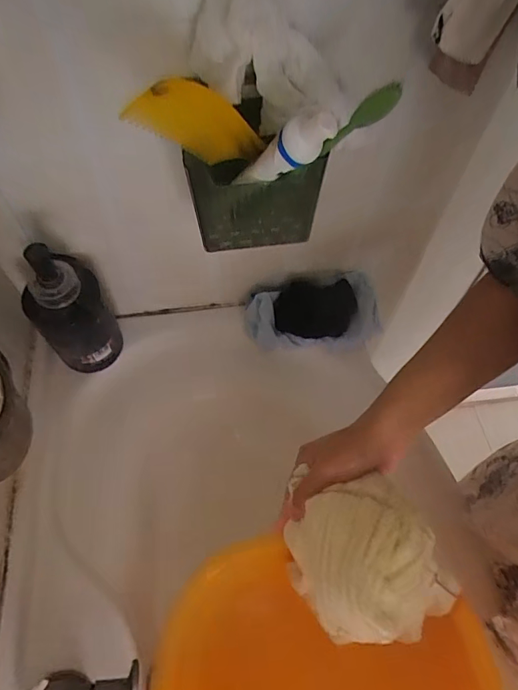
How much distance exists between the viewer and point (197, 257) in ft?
1.725

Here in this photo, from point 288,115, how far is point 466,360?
261mm

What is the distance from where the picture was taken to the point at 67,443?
541 millimetres

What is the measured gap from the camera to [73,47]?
0.355 metres

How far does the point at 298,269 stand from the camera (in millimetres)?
570

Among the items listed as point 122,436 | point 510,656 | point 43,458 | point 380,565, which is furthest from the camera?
point 122,436

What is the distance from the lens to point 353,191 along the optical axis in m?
0.475

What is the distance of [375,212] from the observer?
51.7cm

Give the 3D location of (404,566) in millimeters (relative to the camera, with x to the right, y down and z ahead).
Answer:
(101, 155, 319)

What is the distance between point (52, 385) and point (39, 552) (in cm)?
18.2

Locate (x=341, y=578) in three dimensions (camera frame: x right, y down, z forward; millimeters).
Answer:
(56, 159, 310)

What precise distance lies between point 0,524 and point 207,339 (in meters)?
0.313

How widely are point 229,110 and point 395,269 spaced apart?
33.7 cm

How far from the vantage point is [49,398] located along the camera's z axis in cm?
53.2

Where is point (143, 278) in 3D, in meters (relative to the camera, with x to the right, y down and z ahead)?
(-0.140, -0.080, 0.554)

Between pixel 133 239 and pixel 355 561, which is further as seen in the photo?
pixel 133 239

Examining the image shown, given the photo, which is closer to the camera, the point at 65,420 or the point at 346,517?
the point at 346,517

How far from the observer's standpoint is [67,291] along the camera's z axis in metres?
0.446

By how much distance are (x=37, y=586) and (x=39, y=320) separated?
0.914 ft

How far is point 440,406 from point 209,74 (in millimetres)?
355

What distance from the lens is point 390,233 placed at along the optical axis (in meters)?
0.551

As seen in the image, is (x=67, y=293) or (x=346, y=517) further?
(x=67, y=293)

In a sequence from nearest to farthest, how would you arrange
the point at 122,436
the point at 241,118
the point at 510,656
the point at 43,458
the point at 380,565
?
1. the point at 380,565
2. the point at 241,118
3. the point at 510,656
4. the point at 43,458
5. the point at 122,436
